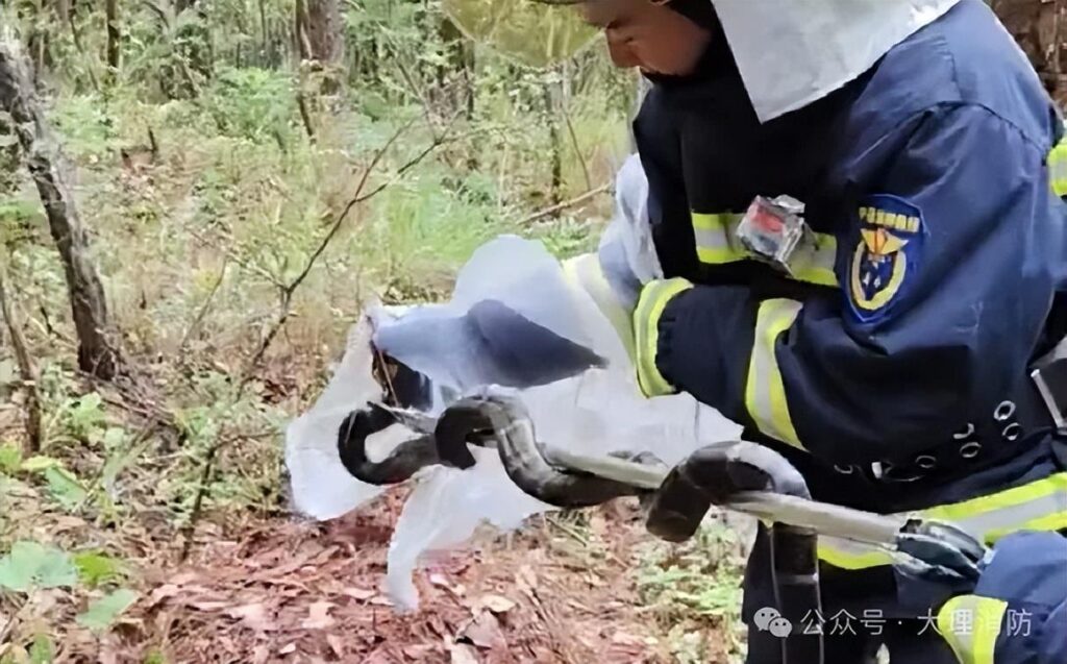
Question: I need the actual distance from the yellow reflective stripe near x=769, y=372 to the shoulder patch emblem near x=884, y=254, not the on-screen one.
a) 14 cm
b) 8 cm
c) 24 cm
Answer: a)

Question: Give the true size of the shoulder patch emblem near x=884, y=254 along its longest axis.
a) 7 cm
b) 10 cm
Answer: b)

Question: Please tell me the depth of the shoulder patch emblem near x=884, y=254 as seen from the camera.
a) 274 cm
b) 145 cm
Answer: b)

